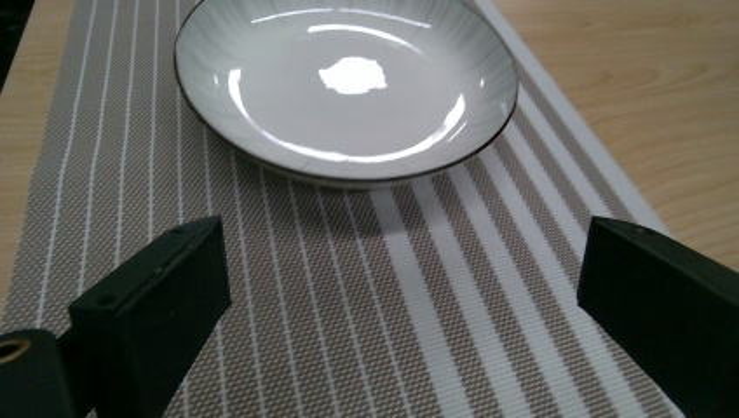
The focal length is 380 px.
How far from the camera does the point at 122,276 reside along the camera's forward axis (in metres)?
0.064

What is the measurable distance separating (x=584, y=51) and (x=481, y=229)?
195 millimetres

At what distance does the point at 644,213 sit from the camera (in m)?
0.204

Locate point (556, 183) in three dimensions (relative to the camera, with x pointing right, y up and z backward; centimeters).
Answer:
(10.3, 1.4, -20.8)

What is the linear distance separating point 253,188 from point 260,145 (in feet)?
0.075

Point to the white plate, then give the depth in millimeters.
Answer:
(347, 86), 230 millimeters

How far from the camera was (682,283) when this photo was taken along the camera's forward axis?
63 millimetres

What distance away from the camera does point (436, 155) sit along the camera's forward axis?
0.202 metres

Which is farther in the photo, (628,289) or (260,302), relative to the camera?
(260,302)

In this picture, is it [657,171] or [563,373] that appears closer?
[563,373]

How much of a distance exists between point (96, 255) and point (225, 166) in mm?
67

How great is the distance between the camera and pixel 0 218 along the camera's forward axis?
16.2cm

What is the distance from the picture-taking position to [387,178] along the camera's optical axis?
6.09 inches

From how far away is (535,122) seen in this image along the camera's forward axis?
23.3cm

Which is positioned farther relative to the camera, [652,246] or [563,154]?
[563,154]

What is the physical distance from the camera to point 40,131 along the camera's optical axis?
188 millimetres

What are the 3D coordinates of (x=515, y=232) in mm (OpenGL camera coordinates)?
(72, -11, -187)

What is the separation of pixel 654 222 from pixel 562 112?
3.35 inches
